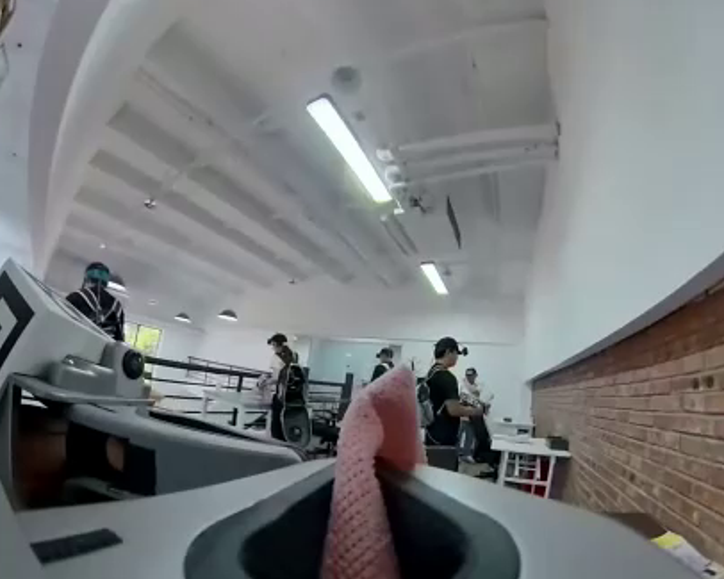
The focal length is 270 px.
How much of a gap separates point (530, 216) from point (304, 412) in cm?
346.6

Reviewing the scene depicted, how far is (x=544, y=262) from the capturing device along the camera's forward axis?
105.03 inches

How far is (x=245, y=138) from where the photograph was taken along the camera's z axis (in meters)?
2.68

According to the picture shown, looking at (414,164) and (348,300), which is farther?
(348,300)

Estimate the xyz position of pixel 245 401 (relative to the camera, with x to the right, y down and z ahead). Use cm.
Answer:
(-131.6, 123.5, 267.5)

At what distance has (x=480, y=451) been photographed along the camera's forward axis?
2817 mm

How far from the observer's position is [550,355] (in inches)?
87.68

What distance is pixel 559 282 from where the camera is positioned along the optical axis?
198.4cm

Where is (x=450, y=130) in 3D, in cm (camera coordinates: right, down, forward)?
(75.9, -139.8, 213.5)

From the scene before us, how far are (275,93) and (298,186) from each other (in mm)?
1415

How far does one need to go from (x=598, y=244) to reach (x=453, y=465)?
1488mm

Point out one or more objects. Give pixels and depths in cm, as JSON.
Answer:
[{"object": "pink cloth", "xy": [386, 415], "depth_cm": 9.5}]

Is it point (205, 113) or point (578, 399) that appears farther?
point (205, 113)

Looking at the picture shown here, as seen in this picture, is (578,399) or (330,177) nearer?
(578,399)

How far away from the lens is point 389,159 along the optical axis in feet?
6.83

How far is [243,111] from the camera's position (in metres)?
2.23

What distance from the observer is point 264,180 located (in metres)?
3.37

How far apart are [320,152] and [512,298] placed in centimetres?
444.0
